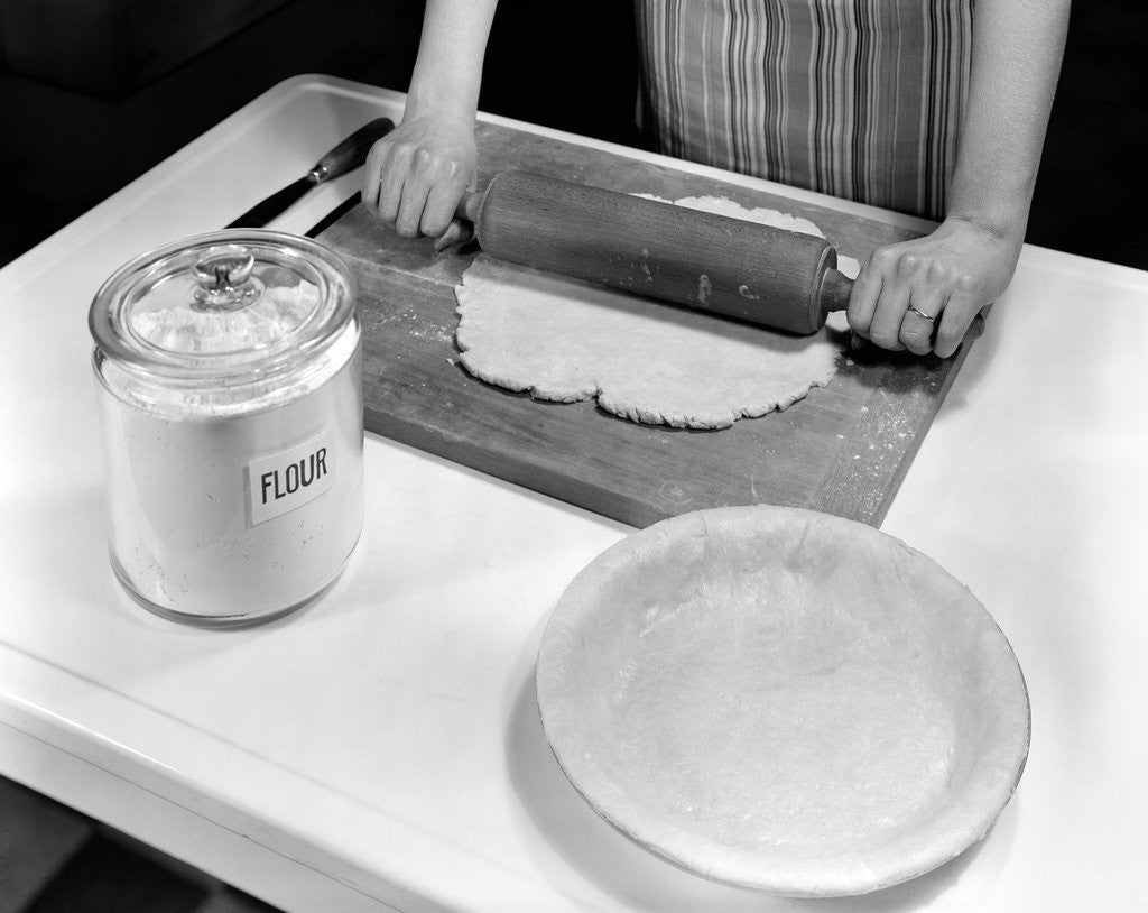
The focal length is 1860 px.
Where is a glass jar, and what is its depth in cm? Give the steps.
Position in the image: (230, 423)
Edges: (230, 626), (233, 230)
Span in the image = sqrt((233 - 230)^2 + (626 - 230)^2) = 396 px
Real span: about 20.8 cm
Distance = focal length * real span / span in the image = 1860 * 20.8 / 396 = 97.7 cm
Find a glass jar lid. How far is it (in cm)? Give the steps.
Position in the image: (224, 306)
Edges: (89, 323), (352, 288)
Span in the image = sqrt((352 - 89)^2 + (323 - 288)^2) = 265 px
Real span: about 13.9 cm
Distance = focal length * real span / span in the image = 1860 * 13.9 / 265 = 97.6 cm
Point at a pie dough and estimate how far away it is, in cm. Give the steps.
Position in the image: (781, 700)
Edges: (544, 644), (1022, 758)
Span in the image = sqrt((1022 - 544)^2 + (758 - 644)^2) = 491 px
Real span: about 26.3 cm
Distance = focal length * real span / span in the image = 1860 * 26.3 / 491 = 99.6 cm
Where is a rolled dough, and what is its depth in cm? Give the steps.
Position in the image: (637, 344)
Edges: (459, 328), (833, 362)
Span in the image = sqrt((833 - 459)^2 + (362 - 328)^2) = 376 px
Real span: about 25.4 cm
Distance = focal length * real span / span in the image = 1860 * 25.4 / 376 = 125.6 cm
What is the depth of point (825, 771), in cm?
97.4
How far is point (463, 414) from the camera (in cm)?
120.6
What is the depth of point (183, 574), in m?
1.018
